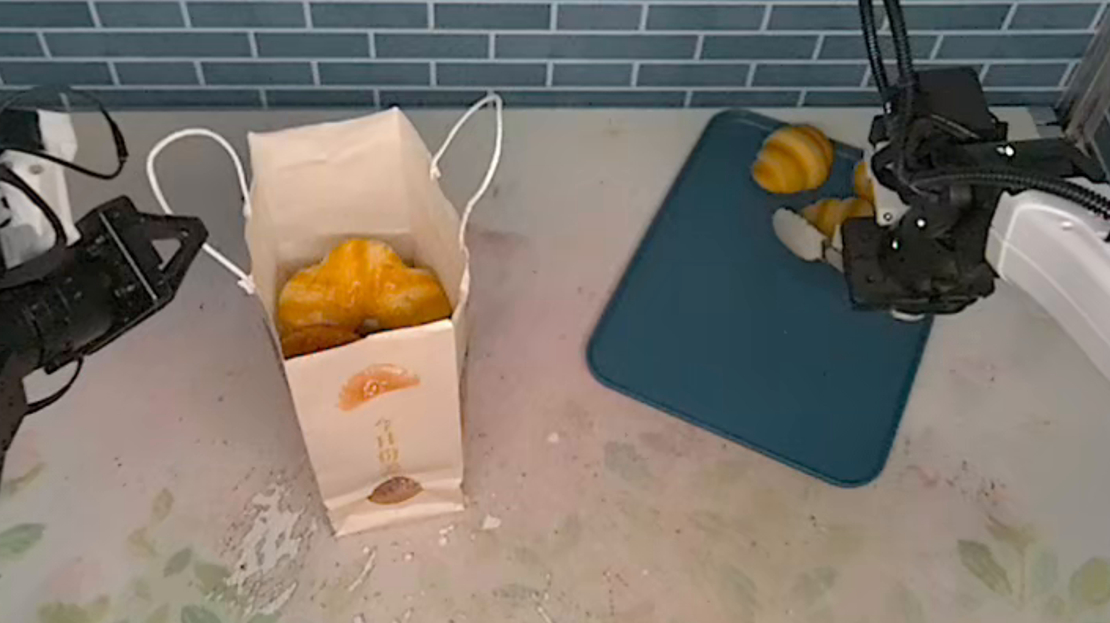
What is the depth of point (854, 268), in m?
0.856
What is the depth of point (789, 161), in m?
1.153
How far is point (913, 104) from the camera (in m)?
0.775
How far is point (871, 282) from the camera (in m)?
0.853
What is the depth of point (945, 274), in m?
0.790
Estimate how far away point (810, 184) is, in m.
1.161
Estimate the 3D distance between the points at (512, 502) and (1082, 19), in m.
0.777
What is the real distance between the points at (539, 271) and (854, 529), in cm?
36.3
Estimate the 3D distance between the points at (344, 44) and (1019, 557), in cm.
79.5
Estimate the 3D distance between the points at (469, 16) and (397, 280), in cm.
39.2
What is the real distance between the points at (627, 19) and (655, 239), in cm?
24.0
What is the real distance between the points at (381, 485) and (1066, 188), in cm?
53.2
